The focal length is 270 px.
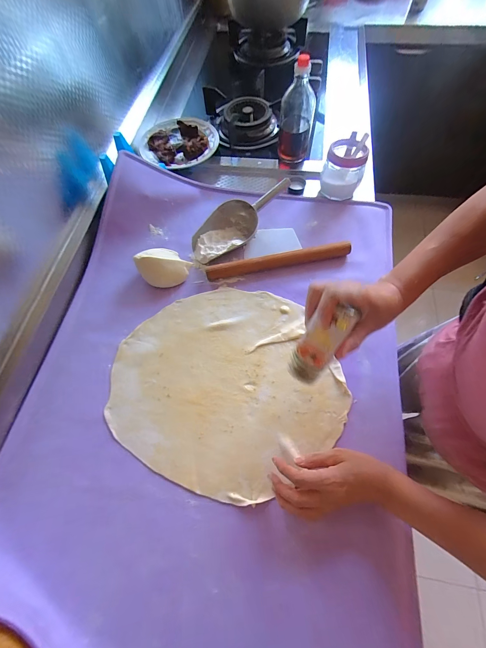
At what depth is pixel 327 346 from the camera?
1.018 feet

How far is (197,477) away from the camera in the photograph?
38.7cm

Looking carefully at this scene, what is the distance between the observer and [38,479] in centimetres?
39.1

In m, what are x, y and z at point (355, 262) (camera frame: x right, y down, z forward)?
(0.220, -0.121, 0.529)

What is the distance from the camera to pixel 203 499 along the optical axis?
0.38m

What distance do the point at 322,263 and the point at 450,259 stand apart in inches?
8.82

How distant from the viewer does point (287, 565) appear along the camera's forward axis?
1.131ft

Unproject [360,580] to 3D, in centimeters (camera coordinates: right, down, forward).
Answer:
(14.5, 31.6, 33.2)

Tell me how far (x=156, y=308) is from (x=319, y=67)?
0.84 metres

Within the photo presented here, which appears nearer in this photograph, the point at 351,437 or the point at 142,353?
the point at 351,437

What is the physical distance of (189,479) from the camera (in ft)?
1.27

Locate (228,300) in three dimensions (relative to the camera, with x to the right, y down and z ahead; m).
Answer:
(-0.027, -0.045, 0.509)

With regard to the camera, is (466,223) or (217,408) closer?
(466,223)

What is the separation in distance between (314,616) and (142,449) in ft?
0.98

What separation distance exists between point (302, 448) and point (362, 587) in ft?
0.54

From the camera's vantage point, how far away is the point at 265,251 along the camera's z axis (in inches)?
23.59

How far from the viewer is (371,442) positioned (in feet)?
1.29

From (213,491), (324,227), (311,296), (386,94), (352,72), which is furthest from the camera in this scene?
(386,94)

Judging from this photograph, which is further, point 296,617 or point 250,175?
point 250,175

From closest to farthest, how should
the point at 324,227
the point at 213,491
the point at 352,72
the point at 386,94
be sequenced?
the point at 213,491, the point at 324,227, the point at 352,72, the point at 386,94

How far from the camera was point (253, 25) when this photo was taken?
755 millimetres

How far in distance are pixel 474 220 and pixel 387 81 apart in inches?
48.18

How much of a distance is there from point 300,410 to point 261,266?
0.27 meters
